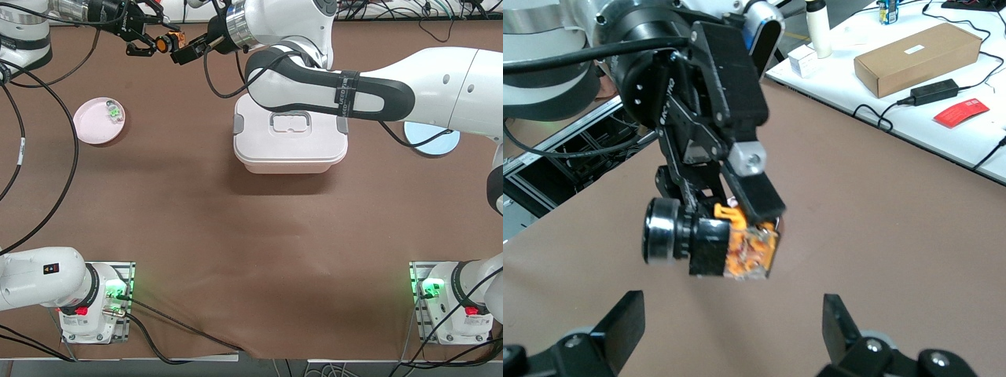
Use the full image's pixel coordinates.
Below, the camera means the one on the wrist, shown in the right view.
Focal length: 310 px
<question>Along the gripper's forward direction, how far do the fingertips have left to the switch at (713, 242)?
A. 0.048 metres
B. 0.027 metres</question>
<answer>B</answer>
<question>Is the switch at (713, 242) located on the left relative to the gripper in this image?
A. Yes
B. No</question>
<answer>A</answer>
